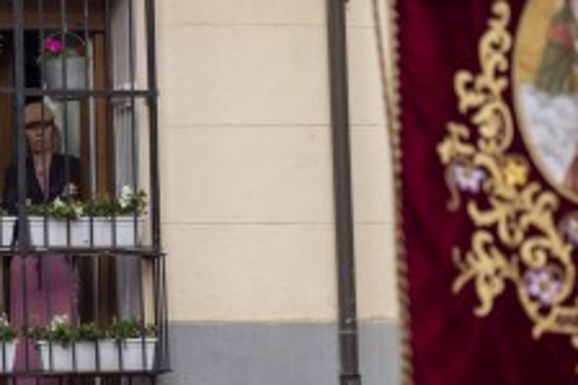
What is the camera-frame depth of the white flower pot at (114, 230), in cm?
1779.7
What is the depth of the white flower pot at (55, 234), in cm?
1767.2
